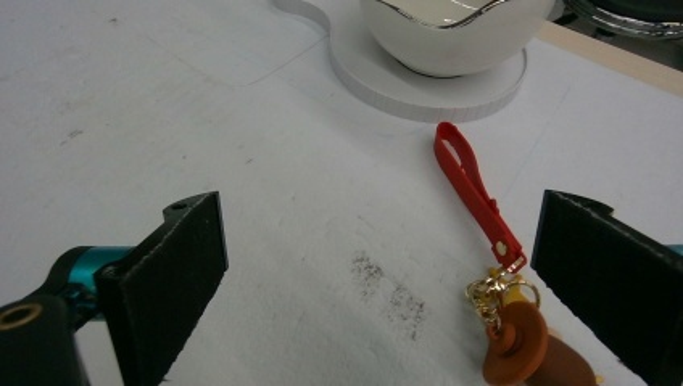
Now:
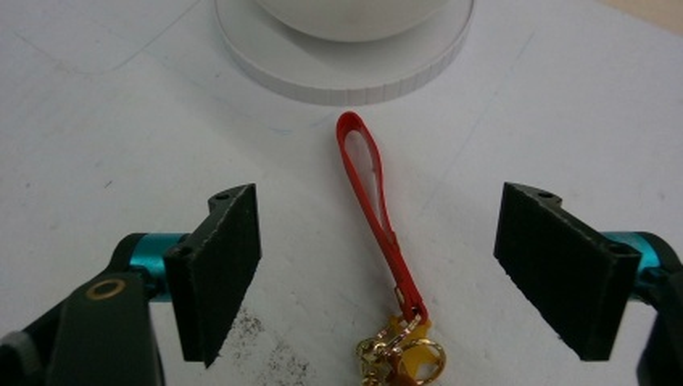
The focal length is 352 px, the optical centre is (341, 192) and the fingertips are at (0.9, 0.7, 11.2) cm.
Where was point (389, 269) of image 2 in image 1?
[484, 234]
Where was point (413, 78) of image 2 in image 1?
[488, 105]
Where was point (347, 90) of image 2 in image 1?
[440, 108]
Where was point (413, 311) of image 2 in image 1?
[515, 256]
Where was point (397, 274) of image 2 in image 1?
[497, 230]
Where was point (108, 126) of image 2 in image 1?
[247, 121]
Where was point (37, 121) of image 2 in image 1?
[191, 114]
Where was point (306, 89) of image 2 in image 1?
[409, 105]
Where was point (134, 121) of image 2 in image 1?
[268, 120]
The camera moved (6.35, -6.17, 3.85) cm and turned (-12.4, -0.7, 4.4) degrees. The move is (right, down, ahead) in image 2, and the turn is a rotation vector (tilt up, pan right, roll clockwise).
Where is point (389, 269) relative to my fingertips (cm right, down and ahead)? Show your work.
Same point in image 1: (484, 234)
Lens distortion: small
Corrected for the turn = (484, 234) rotated by (12.4, 0.7, -4.4) degrees = (489, 146)
Parallax in y = 146 - 269 = -123 px
Pixels from centre = 146 - 192 = -46 px
Depth = (focal length · move down - pixels from centre · move ahead) / parallax = (352 · (-6.17) - (-46) · 3.85) / (-123) = (-2171.84 - (-177.1)) / (-123) = -1994.74 / (-123) = 16.2 cm
Right of the camera = (x - centre x) · depth / focal length = (389 - 341) · 16.2 / 352 = 2.2 cm
Down from the camera = (y - centre y) · depth / focal length = (269 - 192) · 16.2 / 352 = 3.5 cm
Offset = (right, down, depth) - fingertips = (2.2, 3.5, 16.2) - (0.9, 0.7, 11.2) = (1.3, 2.8, 5.0) cm
Between the fingers? no
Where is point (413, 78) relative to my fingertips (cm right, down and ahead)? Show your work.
Same point in image 1: (488, 105)
Lens distortion: small
Corrected for the turn = (488, 105) rotated by (12.4, 0.7, -4.4) degrees = (495, 5)
Parallax in x = 495 - 413 = 82 px
Pixels from centre = 495 - 341 = 154 px
Depth = (focal length · move right - pixels from centre · move ahead) / parallax = (352 · 6.35 - 154 · 3.85) / 82 = (2235.2 - 592.9) / 82 = 1642.3 / 82 = 20.0 cm
Right of the camera = (x - centre x) · depth / focal length = (413 - 341) · 20.0 / 352 = 4.1 cm
Down from the camera = (y - centre y) · depth / focal length = (78 - 192) · 20.0 / 352 = -6.5 cm
Offset = (right, down, depth) - fingertips = (4.1, -6.5, 20.0) - (0.9, 0.7, 11.2) = (3.2, -7.2, 8.8) cm
Between the fingers? no
